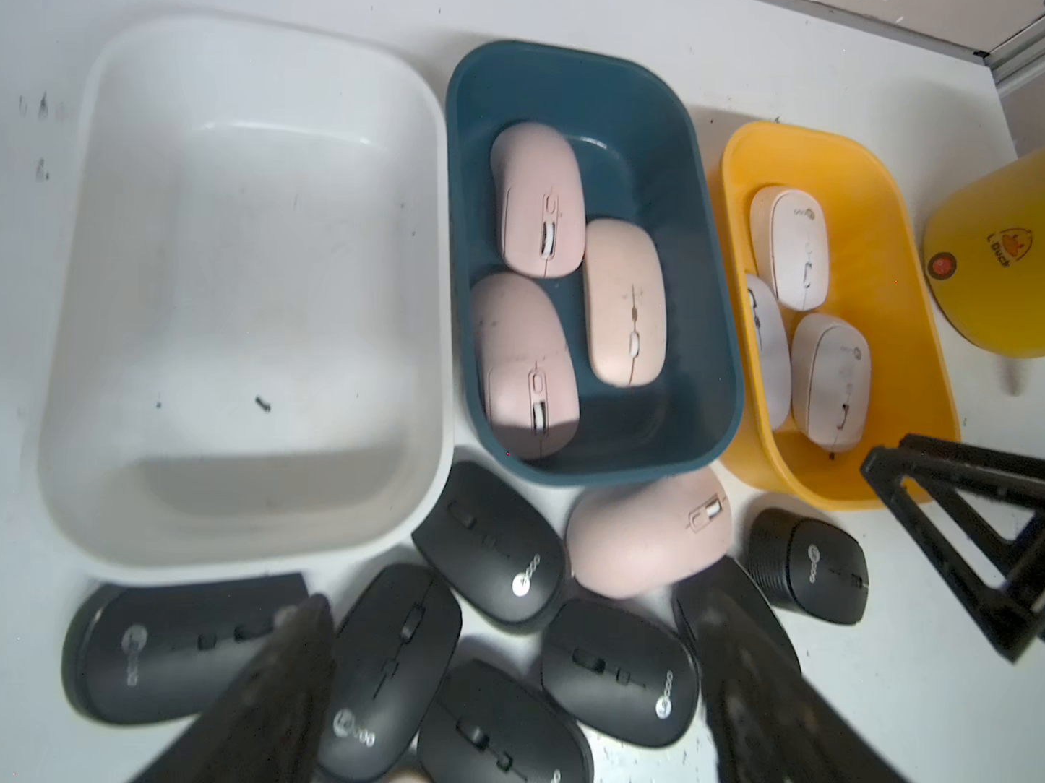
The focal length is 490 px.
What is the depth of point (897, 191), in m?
0.37
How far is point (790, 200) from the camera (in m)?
0.38
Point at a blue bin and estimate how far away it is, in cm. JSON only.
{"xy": [658, 429], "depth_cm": 32.4}
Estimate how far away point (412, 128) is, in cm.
29.3
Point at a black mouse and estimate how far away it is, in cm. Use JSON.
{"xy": [494, 736], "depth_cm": 24.0}
